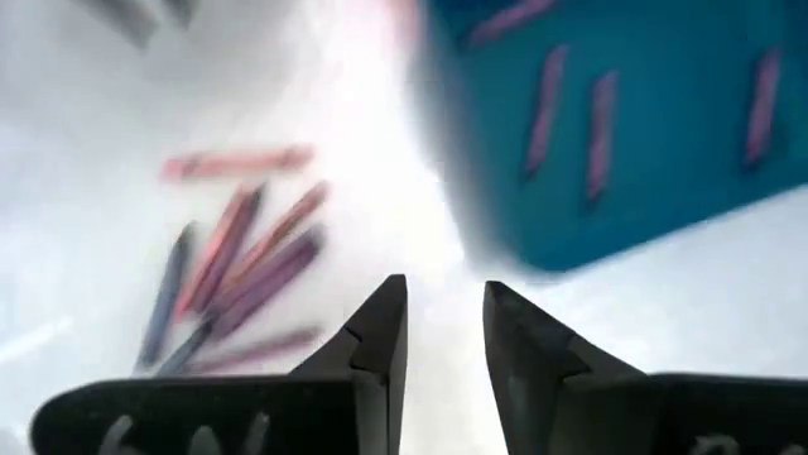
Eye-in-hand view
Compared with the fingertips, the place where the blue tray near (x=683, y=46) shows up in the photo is higher.
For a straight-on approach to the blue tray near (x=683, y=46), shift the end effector 0.183 m right and 0.076 m up.
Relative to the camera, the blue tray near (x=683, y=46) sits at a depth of 0.283 m.
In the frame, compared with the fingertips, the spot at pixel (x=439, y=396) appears lower.
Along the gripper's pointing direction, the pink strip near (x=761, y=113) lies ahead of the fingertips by 0.195 m.
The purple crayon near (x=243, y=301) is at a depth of 0.275 m.
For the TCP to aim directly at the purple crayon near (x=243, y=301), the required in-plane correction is 0.122 m left and 0.087 m down.
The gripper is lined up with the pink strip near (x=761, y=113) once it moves 0.235 m right and 0.032 m up.
